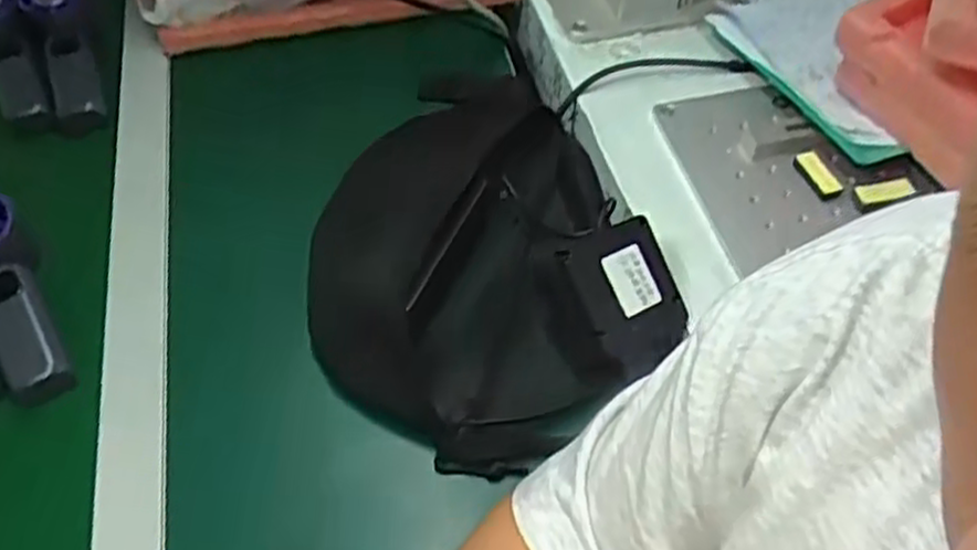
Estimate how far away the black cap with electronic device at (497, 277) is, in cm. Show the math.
Opposite edges: (422, 87), (661, 360)
True size: about 25.8 cm
Size in the image = sqrt((661 - 422)^2 + (360 - 87)^2) = 363 px
Focal length: about 850 px
Depth = focal length * true size / size in the image = 850 * 25.8 / 363 = 60.4 cm
